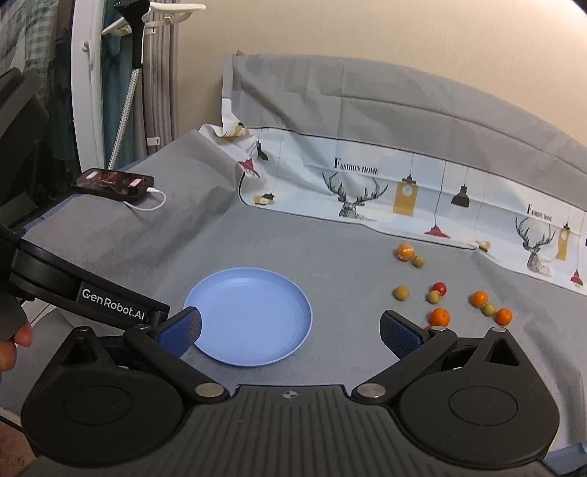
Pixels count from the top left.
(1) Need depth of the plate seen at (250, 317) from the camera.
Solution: 0.416 m.
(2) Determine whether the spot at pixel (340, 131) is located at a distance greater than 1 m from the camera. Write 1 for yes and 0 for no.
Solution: 0
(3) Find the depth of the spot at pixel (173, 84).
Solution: 0.917 m.
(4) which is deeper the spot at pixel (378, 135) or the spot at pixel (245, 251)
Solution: The spot at pixel (378, 135).
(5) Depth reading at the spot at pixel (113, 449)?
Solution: 0.032 m.
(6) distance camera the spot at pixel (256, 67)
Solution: 0.698 m.
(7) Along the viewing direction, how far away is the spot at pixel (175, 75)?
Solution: 0.907 m.
